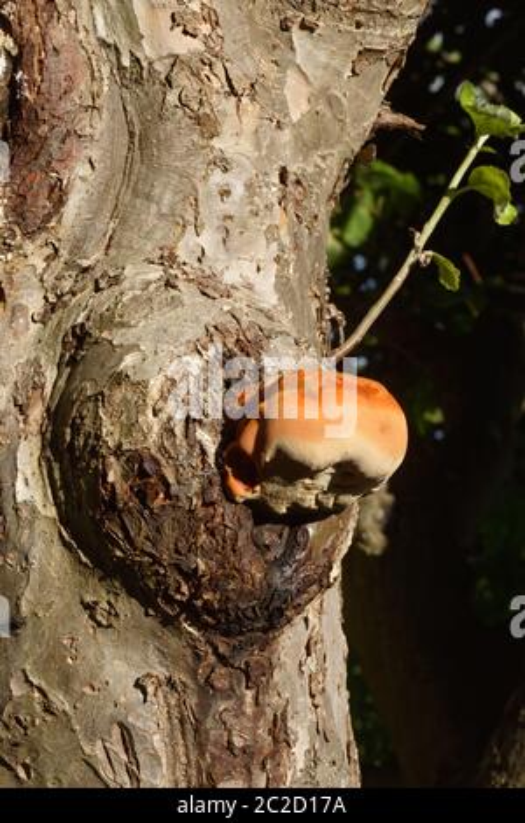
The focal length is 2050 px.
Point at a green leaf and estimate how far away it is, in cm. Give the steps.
Position in the image: (494, 191)
Endpoints: (476, 167), (513, 221)
Size in pixels = √((513 − 476)² + (221 − 167)²) = 65 px
True size ≈ 4.7 cm
Depth = focal length × true size ÷ size in pixels = 2050 × 4.7 ÷ 65 = 148.2 cm
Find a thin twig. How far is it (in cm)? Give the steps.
Position in the image: (410, 256)
Endpoints: (340, 359), (487, 135)
Size in pixels = √((487 − 340)² + (359 − 135)²) = 268 px
True size ≈ 18.6 cm
Depth = focal length × true size ÷ size in pixels = 2050 × 18.6 ÷ 268 = 142.3 cm
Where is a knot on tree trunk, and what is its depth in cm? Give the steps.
Position in the image: (170, 485)
Endpoints: (65, 342), (272, 629)
Size in pixels = √((272 − 65)² + (629 − 342)²) = 354 px
True size ≈ 21.3 cm
Depth = focal length × true size ÷ size in pixels = 2050 × 21.3 ÷ 354 = 123.3 cm
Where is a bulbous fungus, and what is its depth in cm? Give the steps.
Position in the image: (315, 443)
Endpoints: (224, 478), (401, 410)
Size in pixels = √((401 − 224)² + (478 − 410)²) = 190 px
True size ≈ 11.1 cm
Depth = focal length × true size ÷ size in pixels = 2050 × 11.1 ÷ 190 = 119.8 cm
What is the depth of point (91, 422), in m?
1.229
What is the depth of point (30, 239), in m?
1.316
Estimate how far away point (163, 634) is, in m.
1.264
